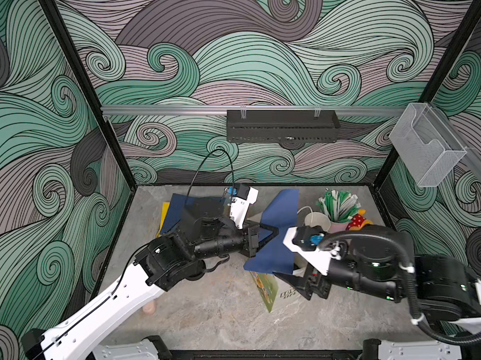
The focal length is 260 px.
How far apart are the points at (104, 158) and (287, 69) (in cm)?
78.3
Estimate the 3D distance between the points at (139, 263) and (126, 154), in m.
0.87
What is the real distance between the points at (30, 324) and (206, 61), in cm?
92.5
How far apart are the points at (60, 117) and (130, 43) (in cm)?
31.8
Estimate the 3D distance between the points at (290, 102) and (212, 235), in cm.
71.1
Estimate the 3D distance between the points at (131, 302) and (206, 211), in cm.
19.1
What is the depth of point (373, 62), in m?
0.85
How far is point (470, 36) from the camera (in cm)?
76.8
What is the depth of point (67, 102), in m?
0.82
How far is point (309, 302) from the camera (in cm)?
87.6
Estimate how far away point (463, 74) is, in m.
0.79
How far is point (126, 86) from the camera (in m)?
0.92
